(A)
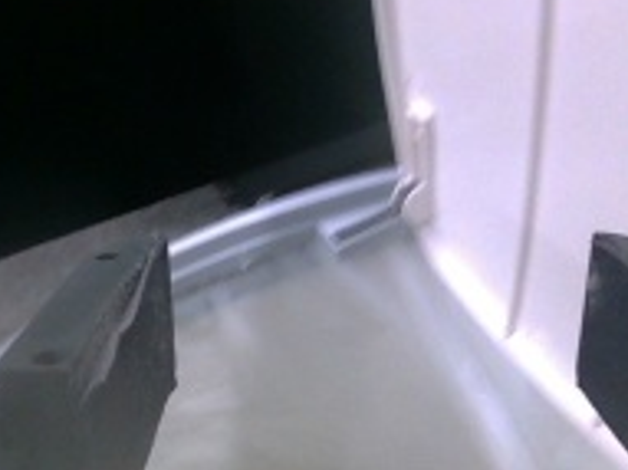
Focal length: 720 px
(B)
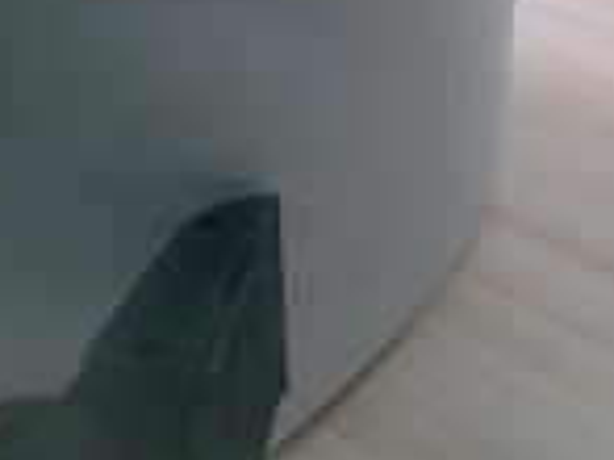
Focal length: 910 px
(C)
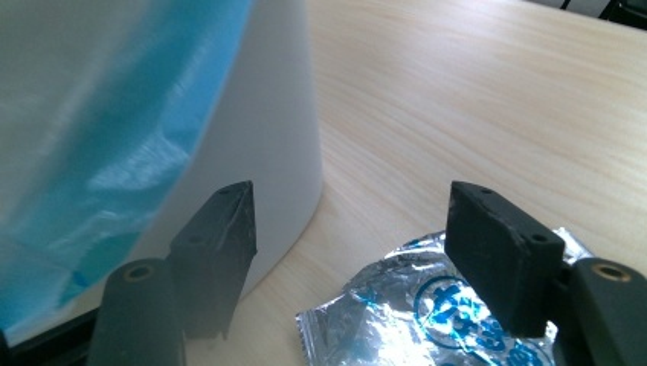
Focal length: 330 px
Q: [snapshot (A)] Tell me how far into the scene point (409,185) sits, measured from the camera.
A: 20.5 cm.
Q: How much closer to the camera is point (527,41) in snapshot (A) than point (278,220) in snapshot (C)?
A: 3.8 cm.
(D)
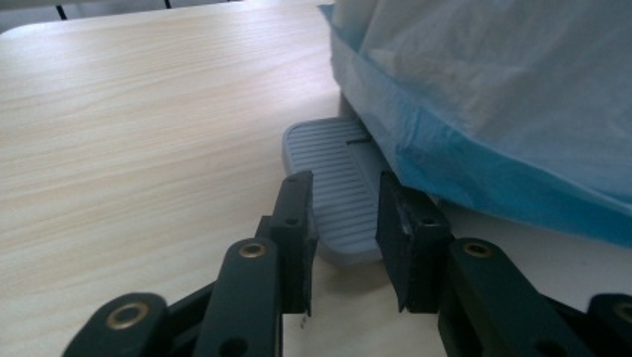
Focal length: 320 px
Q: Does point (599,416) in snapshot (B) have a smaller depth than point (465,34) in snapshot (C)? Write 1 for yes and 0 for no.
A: 1
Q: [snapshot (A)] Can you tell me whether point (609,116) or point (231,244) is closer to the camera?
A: Point (609,116).
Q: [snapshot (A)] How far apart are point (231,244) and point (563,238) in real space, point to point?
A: 8.7 cm.
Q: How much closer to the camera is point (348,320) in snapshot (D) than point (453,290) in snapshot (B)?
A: 4.4 cm.
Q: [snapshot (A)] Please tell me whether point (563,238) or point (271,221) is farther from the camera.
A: Point (271,221).
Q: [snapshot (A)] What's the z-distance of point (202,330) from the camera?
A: 20.5 cm.
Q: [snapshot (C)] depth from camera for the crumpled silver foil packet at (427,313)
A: 17.6 cm.
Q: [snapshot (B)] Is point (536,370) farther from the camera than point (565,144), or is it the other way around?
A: Point (565,144).
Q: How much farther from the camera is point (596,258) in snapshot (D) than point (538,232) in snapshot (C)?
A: 8.0 cm.
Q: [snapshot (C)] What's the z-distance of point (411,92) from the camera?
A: 29.7 cm.
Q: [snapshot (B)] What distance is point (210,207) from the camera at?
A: 10.4 cm.
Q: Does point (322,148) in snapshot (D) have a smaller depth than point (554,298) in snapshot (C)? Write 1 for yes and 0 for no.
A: 0
